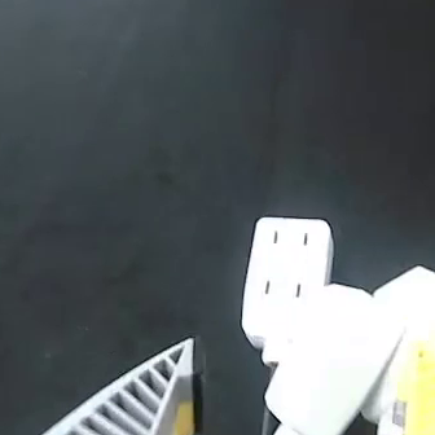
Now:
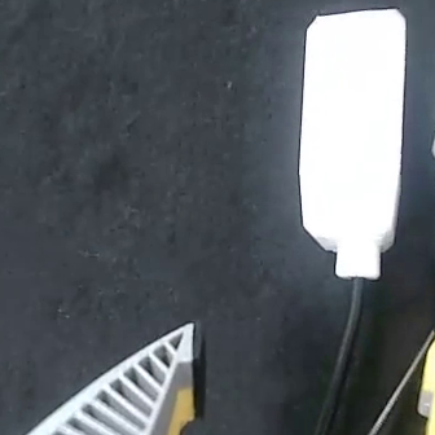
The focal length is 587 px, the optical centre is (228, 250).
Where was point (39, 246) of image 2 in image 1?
out of view
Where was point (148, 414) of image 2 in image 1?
on the gripper
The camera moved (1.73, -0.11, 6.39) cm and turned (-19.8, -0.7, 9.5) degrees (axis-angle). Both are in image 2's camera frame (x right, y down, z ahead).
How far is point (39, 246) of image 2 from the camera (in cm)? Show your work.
Match in image 1: out of view, so can't triangulate
Estimated depth ≈ 17.3 cm
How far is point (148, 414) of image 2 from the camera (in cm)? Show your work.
Match in image 1: it moves with the camera, so can't triangulate
Estimated depth ≈ 10.2 cm
